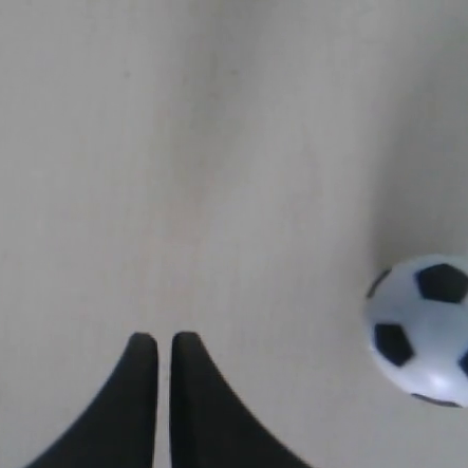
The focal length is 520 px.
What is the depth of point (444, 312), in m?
0.112
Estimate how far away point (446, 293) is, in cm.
11.4
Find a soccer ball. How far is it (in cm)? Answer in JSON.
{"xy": [440, 330], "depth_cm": 11.2}
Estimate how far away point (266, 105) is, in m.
0.136
